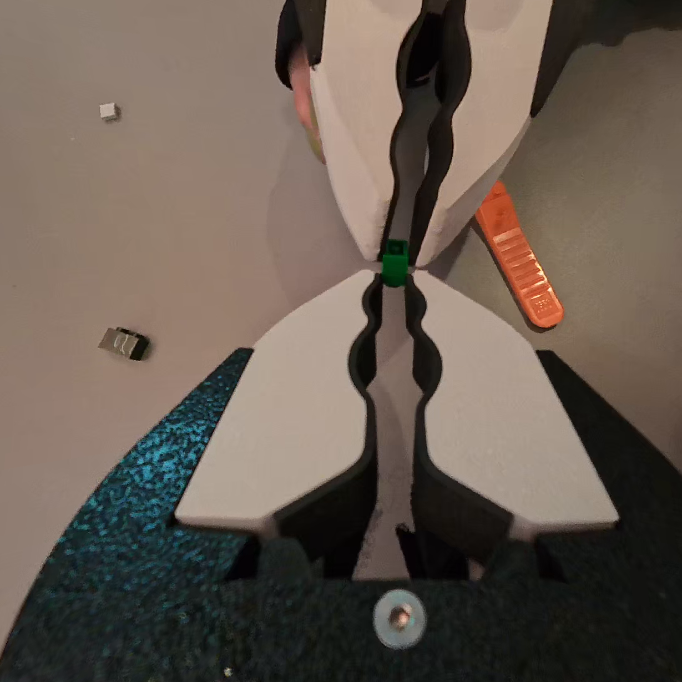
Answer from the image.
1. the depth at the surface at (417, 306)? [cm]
Approximately 11.4 cm.
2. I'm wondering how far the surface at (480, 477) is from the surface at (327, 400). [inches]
~1.2 in
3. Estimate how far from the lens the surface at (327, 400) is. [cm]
Approximately 8.5 cm.
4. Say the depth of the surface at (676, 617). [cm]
About 5.1 cm.
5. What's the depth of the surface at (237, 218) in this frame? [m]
About 0.227 m.
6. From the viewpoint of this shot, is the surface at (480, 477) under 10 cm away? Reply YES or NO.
YES
